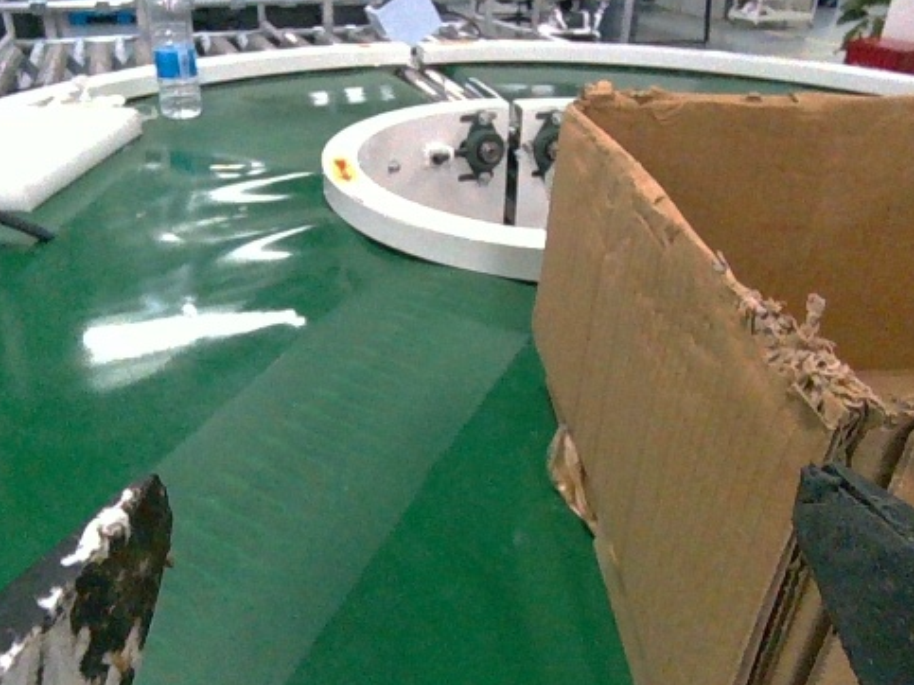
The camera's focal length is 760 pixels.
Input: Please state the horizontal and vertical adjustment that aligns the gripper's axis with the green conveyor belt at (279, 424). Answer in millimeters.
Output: Left by 105 millimeters and down by 234 millimeters
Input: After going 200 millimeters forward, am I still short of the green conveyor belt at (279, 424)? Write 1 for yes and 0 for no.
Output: 1
